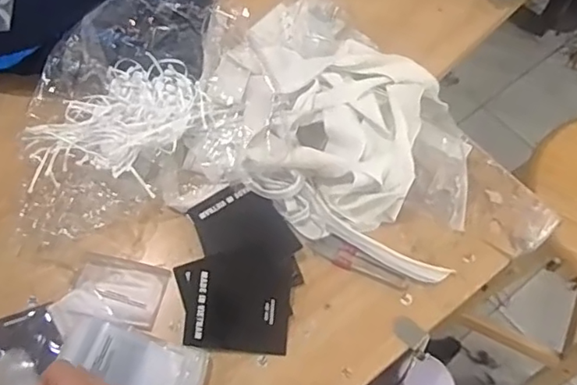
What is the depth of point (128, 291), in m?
0.572
